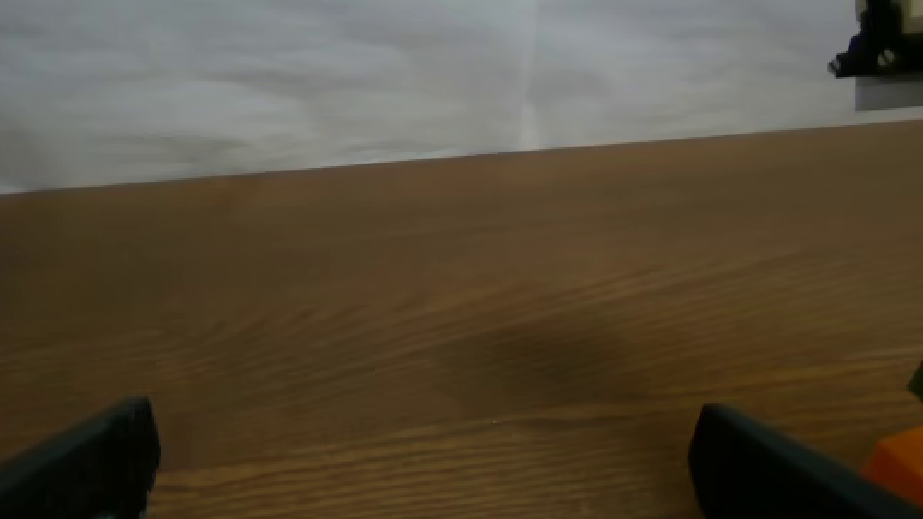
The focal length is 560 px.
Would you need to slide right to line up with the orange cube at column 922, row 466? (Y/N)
Y
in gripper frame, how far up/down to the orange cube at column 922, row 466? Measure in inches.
You'd move 4.1 in down.
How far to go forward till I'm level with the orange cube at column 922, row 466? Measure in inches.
3.4 in more.
